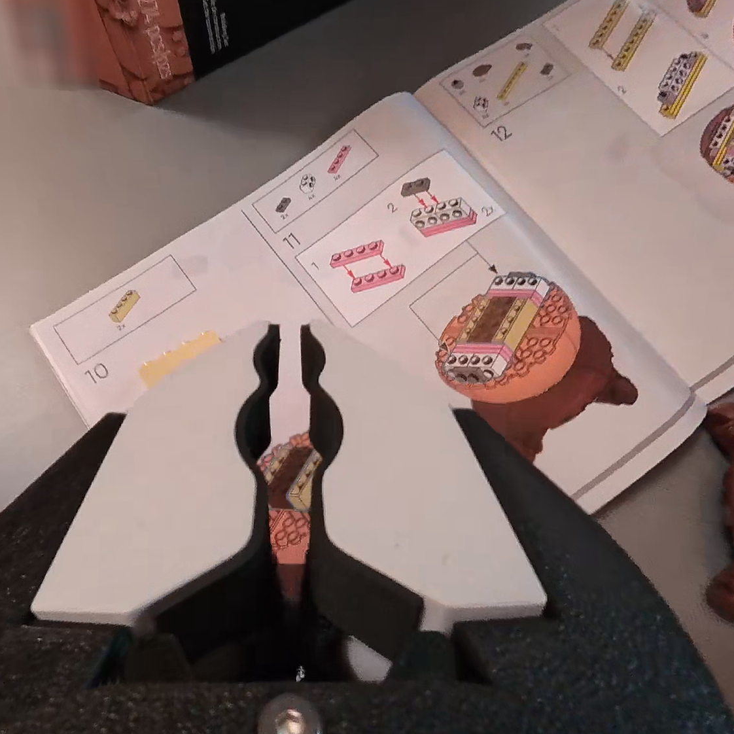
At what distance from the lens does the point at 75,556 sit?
65mm

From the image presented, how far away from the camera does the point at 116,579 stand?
0.209 ft

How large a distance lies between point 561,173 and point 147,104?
7.30 inches

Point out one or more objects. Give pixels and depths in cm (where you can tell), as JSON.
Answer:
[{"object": "tan brick", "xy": [178, 355]}, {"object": "open instruction booklet", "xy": [512, 169], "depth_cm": 24.0}]

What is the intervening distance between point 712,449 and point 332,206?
6.77 inches

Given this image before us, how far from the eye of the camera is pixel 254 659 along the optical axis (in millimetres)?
172

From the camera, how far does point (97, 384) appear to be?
188 mm

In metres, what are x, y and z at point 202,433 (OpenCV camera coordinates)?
(-0.029, 0.012, 0.087)

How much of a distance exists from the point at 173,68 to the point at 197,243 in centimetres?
7.9

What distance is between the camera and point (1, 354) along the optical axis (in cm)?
18.5

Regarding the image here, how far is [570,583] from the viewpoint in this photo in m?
0.071

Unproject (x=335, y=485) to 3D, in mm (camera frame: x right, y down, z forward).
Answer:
(-6, 18, 80)

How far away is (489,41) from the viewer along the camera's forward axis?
0.259m

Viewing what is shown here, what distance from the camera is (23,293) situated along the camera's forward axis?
19.2cm

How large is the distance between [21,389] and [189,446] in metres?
0.142
